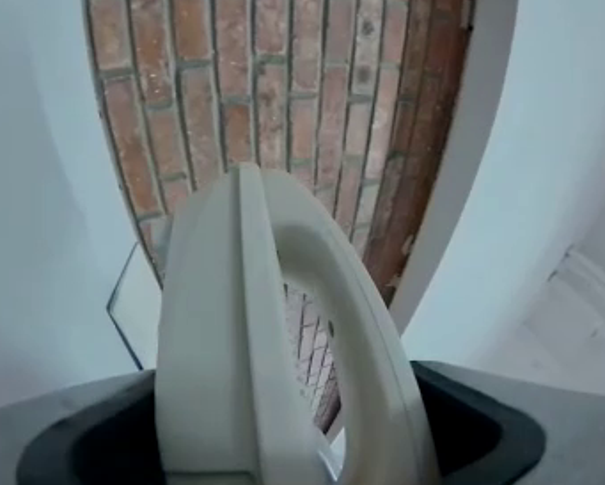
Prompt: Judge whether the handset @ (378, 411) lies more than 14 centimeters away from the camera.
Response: No.

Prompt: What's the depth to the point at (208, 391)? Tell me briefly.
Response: The camera is 7.2 centimeters from the point at (208, 391).

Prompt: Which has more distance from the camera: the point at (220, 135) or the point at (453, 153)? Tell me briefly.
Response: Probably the point at (453, 153).

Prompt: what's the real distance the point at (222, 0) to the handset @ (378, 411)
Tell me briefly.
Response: 48.2 centimeters

